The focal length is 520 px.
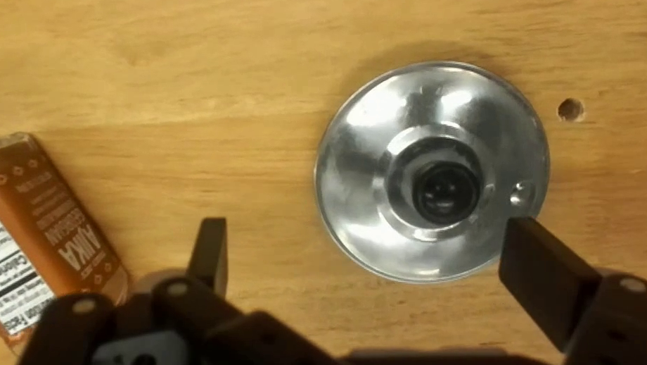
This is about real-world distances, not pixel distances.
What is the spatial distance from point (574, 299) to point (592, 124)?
115 mm

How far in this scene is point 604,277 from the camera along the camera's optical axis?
12.8 centimetres

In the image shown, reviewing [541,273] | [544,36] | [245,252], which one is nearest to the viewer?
[541,273]

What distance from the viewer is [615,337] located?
0.315 ft

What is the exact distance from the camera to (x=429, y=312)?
0.248m

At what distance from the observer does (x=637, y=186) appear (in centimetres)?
23.1

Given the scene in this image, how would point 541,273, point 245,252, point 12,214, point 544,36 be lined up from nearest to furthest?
point 541,273 → point 12,214 → point 544,36 → point 245,252

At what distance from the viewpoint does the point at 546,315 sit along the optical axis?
0.143 metres

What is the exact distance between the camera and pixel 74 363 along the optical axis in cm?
8.6

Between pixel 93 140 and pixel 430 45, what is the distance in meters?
0.148

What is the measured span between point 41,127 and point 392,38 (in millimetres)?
155

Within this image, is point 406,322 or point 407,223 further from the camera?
point 406,322

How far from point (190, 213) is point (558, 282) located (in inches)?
5.97

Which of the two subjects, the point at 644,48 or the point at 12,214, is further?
the point at 644,48

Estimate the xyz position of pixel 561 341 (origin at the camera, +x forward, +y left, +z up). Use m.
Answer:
(0.136, -0.059, -0.040)

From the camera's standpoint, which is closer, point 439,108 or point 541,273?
point 541,273

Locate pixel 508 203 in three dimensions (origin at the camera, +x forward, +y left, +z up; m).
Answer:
(0.211, -0.072, -0.008)

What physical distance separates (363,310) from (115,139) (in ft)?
0.453

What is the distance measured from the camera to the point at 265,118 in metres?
0.218

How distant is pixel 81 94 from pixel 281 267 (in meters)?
0.117

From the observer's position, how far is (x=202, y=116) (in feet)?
0.714

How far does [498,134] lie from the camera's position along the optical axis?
205mm

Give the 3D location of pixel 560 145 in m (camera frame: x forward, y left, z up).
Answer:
(0.225, -0.098, 0.015)
